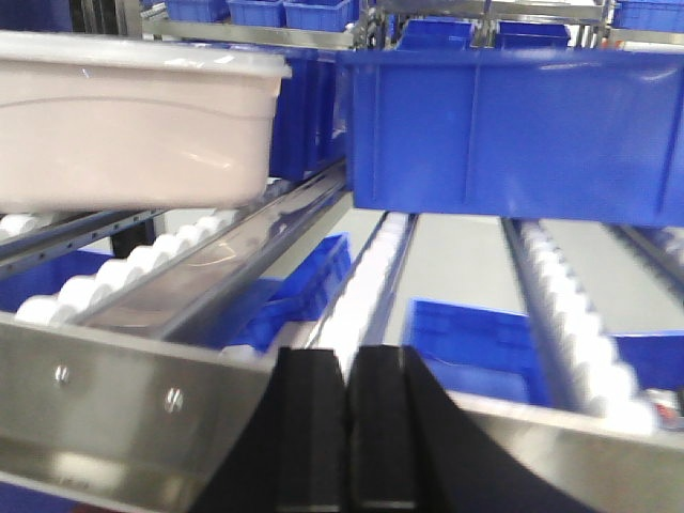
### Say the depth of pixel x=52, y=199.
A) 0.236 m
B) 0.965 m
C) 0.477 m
C

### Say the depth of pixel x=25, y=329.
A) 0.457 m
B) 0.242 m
B

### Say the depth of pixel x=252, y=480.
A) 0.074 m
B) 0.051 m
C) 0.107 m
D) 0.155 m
A

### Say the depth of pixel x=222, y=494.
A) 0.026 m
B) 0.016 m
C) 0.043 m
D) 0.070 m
D

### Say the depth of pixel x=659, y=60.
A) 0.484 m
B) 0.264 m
A

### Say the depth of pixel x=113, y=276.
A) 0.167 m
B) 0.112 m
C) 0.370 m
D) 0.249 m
C

